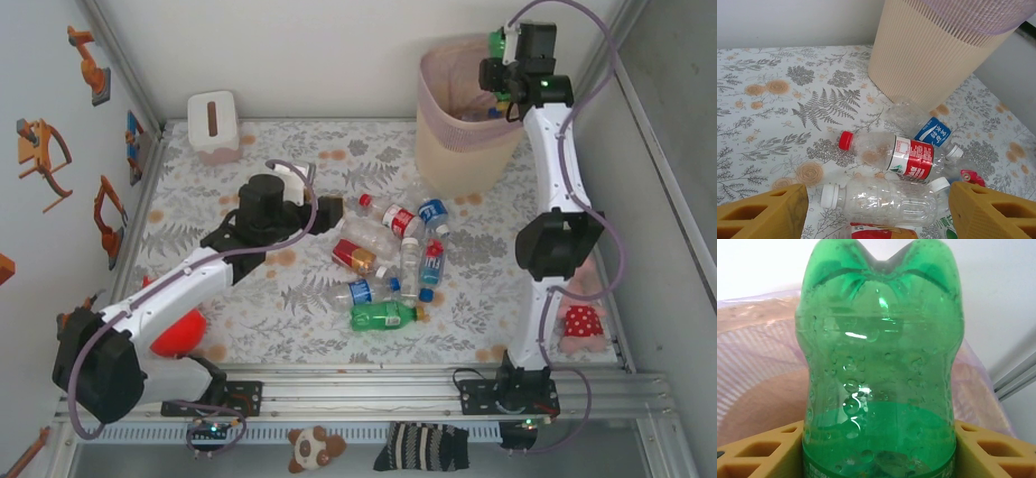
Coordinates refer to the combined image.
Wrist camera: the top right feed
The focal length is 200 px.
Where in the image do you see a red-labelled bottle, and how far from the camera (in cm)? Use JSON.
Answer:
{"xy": [904, 157], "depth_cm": 31.0}

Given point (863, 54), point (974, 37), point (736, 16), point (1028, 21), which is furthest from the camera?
point (1028, 21)

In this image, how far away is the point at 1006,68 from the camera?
28.02 inches

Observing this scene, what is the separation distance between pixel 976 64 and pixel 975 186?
0.37 m

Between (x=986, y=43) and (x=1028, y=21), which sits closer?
(x=986, y=43)

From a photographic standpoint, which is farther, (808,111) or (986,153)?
(986,153)

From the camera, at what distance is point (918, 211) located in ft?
0.88

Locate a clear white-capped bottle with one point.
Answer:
(891, 199)

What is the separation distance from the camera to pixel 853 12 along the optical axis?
530mm

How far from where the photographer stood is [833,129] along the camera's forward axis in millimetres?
371

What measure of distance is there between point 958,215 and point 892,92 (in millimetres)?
382

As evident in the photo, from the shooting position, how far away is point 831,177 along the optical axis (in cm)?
31.5

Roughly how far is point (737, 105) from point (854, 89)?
0.754 feet

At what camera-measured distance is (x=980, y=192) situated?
0.08 meters

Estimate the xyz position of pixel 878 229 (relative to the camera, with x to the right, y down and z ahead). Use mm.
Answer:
(5, 136, 241)

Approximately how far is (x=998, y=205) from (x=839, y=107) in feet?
1.19

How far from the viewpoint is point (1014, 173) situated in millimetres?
448

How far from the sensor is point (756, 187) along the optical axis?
0.899 ft

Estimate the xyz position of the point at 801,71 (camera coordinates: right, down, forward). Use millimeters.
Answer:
(-164, -109, 436)
